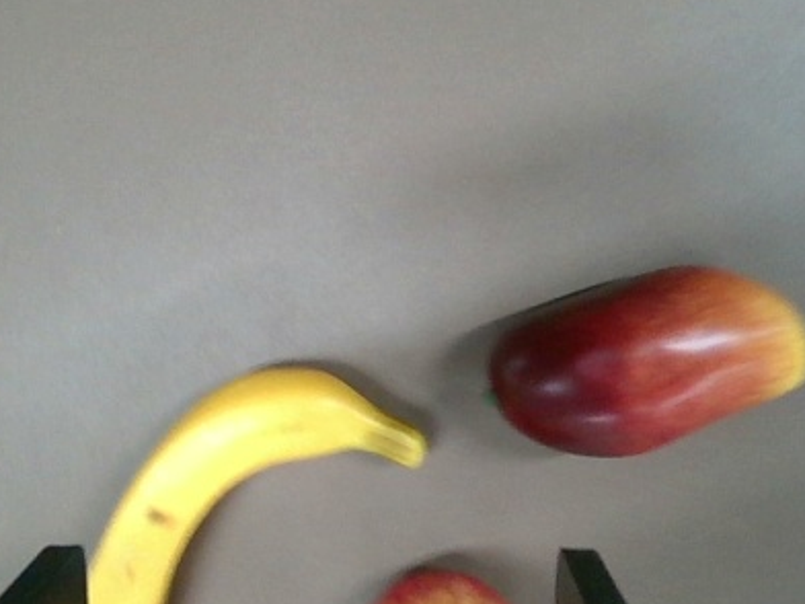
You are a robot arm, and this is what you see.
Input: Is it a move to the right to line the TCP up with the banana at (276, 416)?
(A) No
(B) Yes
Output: (A) No
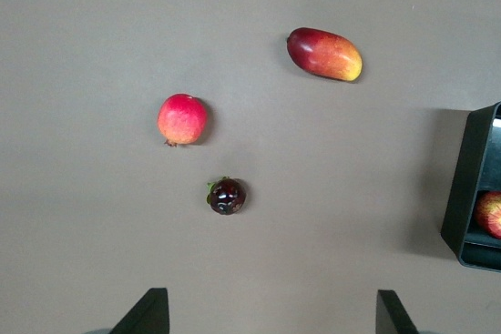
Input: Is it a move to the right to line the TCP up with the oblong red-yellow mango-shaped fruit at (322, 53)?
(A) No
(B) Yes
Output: (B) Yes
